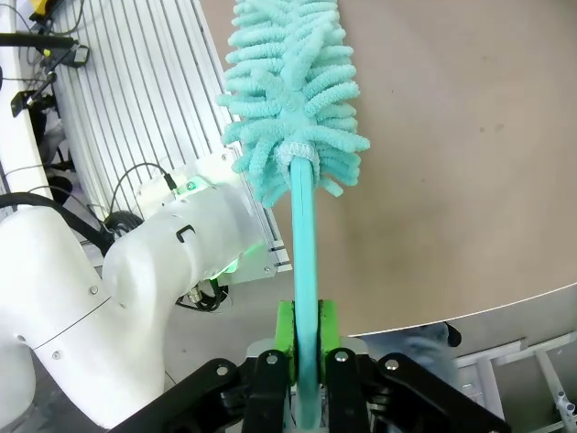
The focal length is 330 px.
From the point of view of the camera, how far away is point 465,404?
7.3 cm

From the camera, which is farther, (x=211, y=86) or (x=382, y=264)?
(x=211, y=86)

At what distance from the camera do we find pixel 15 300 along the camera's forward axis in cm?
20.7

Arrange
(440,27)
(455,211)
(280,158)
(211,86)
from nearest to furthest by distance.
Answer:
(280,158), (440,27), (455,211), (211,86)

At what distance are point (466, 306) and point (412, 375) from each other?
34.2cm

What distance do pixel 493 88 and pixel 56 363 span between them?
0.507 m

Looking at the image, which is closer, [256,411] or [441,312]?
[256,411]

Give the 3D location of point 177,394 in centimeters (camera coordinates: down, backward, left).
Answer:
(5.0, -8.1, 3.1)

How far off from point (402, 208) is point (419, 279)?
0.093 meters

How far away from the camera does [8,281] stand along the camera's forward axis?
8.04 inches

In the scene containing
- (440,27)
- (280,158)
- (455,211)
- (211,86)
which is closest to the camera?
(280,158)

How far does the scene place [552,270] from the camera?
1.016ft

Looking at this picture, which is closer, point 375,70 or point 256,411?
point 256,411

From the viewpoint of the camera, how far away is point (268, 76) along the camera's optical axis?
5.67 inches

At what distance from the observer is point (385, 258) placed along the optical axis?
15.39 inches

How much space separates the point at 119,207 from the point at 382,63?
0.647 meters

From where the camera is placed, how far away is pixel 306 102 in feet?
0.471

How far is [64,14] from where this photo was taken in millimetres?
576

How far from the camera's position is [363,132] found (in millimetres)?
355

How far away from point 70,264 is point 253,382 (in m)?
0.246

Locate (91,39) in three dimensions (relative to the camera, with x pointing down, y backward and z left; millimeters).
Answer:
(-405, -588, 442)

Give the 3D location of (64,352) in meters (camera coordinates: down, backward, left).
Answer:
(0.121, -0.234, 0.200)

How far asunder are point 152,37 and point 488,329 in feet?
4.866
